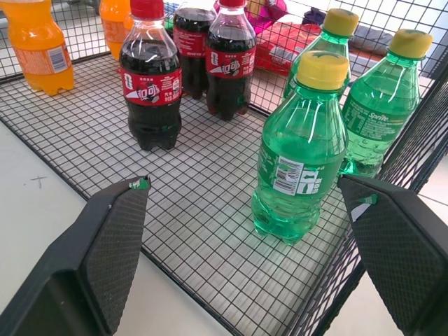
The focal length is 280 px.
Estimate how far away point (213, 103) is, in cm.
37.2
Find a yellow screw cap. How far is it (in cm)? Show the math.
Pixel: (323, 71)
Edge pixels: (298, 66), (346, 74)
Size in pixels = √((346 - 298)² + (74 - 66)²) = 49 px
Real size ≈ 2.9 cm
Depth = focal length · real size / size in pixels = 280 · 2.9 / 49 = 16.6 cm
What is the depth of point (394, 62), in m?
0.24
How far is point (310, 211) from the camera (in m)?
0.23
